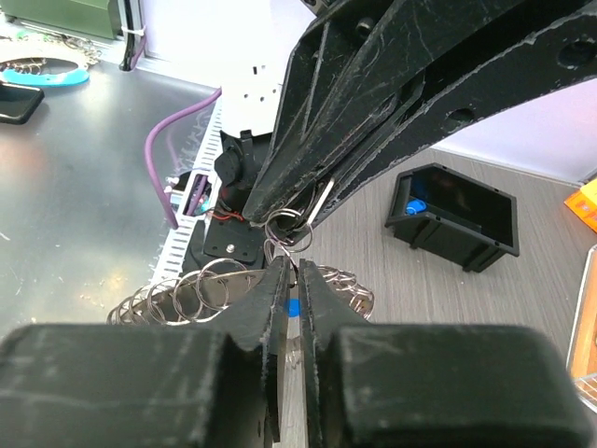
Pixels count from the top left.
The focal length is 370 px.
Q1. Depth-wise, how much farther is the spot at 171,210 than the spot at 362,160? Tell me briefly.
A1. Just about 11.5 in.

Q2. Could you estimate how far the spot at 43,374 is from the camera? Tell me briefly.
A2. 1.2 in from the camera.

Q3. Can you measure the spot at 258,71 to the spot at 291,423? Tell me briefly.
A3. About 14.5 in apart.

